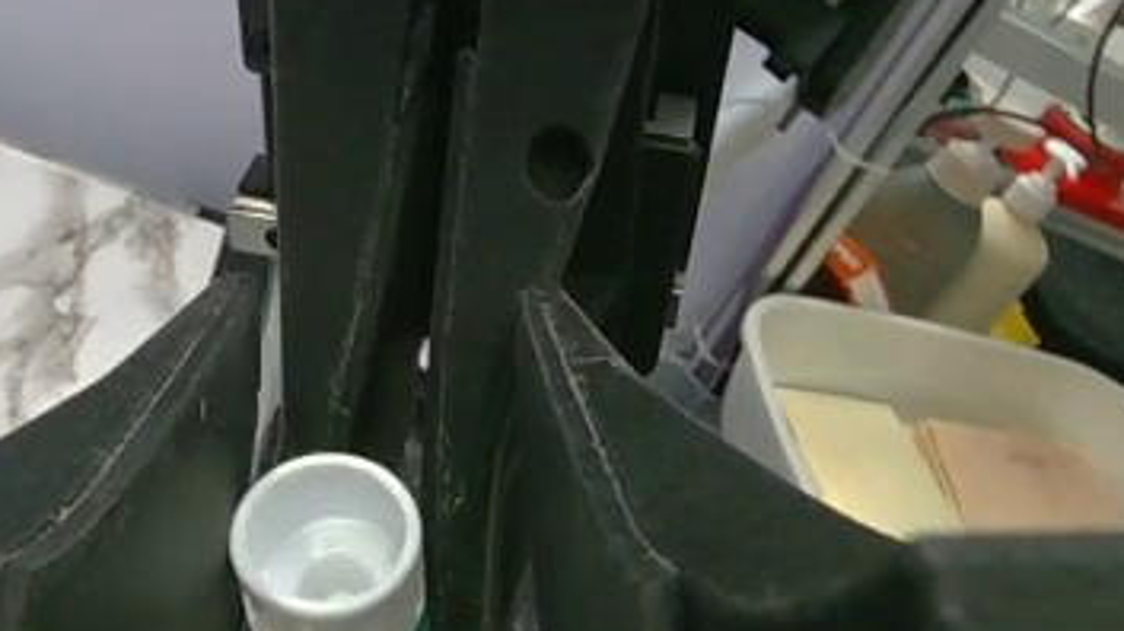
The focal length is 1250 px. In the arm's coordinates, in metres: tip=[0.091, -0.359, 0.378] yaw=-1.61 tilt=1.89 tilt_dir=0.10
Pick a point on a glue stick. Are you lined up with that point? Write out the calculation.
Glue stick: pixel (326, 533)
Spot straight below the gripper: (345, 392)
Gap right in the image ~ -0.002 m
Gap up in the image ~ -0.027 m
Image right, in the arm's axes = (cos(yaw), sin(yaw)) = (cos(-1.61), sin(-1.61)) = (-0.039, -0.999)
Image up, in the arm's axes = (-sin(yaw), cos(yaw)) = (0.999, -0.039)
Move = gap right * image right + gap up * image up = -0.002 * (-0.039, -0.999) + (-0.027) * (0.999, -0.039) = (-0.027, 0.003) m
Goal = tip + move = (0.091, -0.359) + (-0.027, 0.003) = (0.064, -0.356) m
Length of the move = sqrt((-0.027)**2 + 0.003**2) = 0.027 m
Lined up (within 0.02 m)? 0.027 >= 0.02, so no
